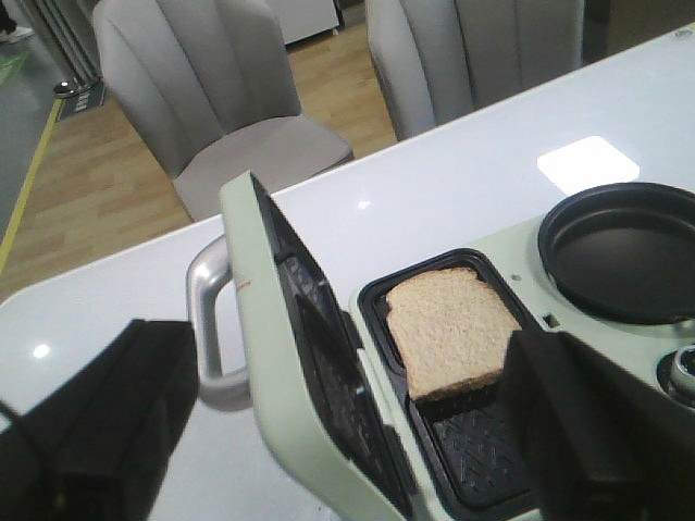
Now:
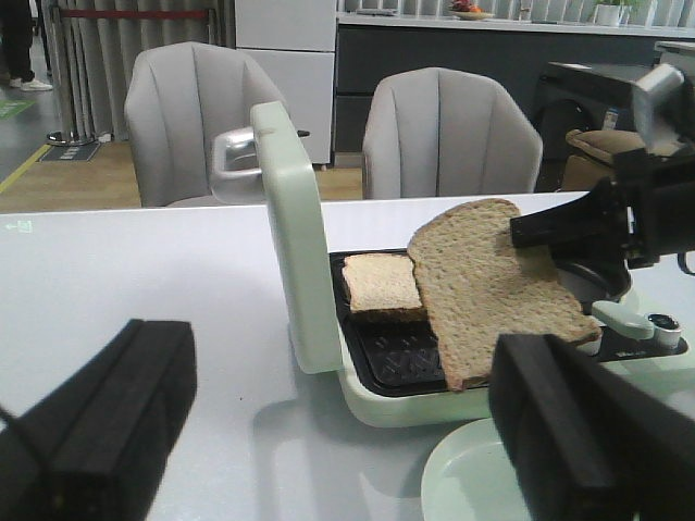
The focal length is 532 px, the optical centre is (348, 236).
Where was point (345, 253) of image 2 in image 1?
[385, 283]
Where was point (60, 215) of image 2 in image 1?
[83, 273]
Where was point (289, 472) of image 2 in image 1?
out of view
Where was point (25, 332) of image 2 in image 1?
hidden
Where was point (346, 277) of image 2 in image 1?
[394, 334]
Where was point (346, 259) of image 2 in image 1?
[388, 296]
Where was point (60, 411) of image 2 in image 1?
on the gripper
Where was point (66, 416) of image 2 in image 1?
on the gripper
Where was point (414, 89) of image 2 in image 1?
out of view
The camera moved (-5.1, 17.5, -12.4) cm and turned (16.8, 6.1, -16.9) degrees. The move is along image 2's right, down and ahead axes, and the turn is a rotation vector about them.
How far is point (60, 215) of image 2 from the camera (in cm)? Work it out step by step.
Match in image 1: (83, 273)
Lens distortion: small
Corrected for the turn = (83, 273) rotated by (-16.8, -6.1, 16.9) degrees = (-29, 344)
Parallax in y = 344 − 215 = 129 px
Pixels from centre = 344 − 236 = 108 px
Depth = (focal length × move down − pixels from centre × move ahead) ÷ parallax = (532 × 17.5 − 108 × (-12.4)) ÷ 129 = (9310 − (-1339.2)) ÷ 129 = 10649.2 ÷ 129 = 82.6 cm
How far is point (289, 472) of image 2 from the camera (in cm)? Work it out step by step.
Match in image 1: out of view, so can't triangulate
Depth by eye ≈ 41.9 cm
